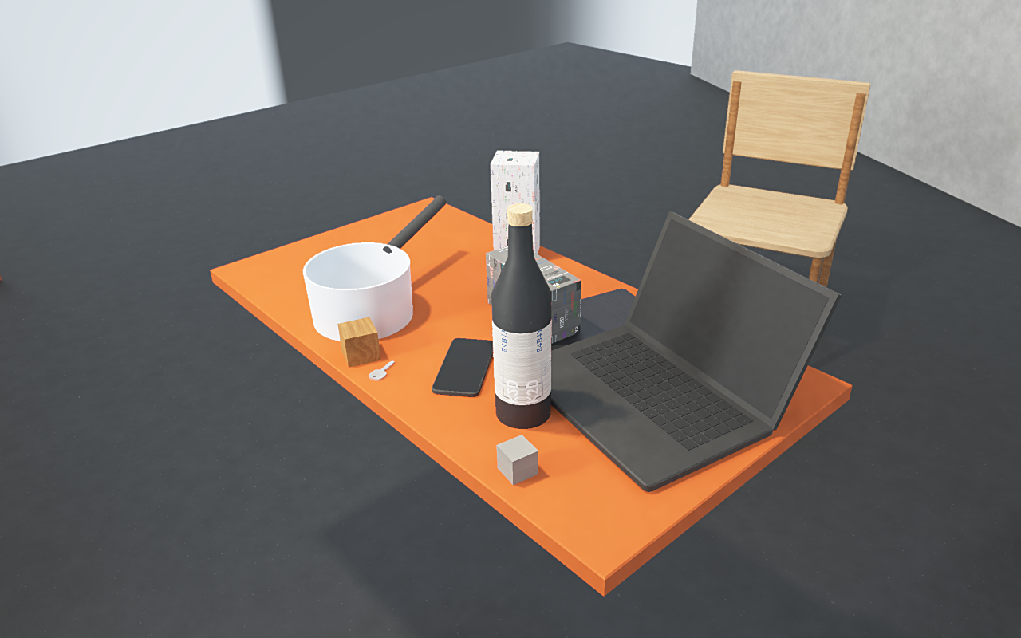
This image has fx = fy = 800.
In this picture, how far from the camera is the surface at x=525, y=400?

1.04 meters.

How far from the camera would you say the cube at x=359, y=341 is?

1.19 meters.

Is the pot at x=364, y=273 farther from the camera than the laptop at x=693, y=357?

Yes.

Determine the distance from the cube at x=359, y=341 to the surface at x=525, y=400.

0.29 meters.

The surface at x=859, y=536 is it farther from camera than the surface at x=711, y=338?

Yes.

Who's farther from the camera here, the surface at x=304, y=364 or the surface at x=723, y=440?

The surface at x=304, y=364.

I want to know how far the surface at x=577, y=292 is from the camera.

1.23 meters.

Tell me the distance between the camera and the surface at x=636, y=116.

5.09 meters.

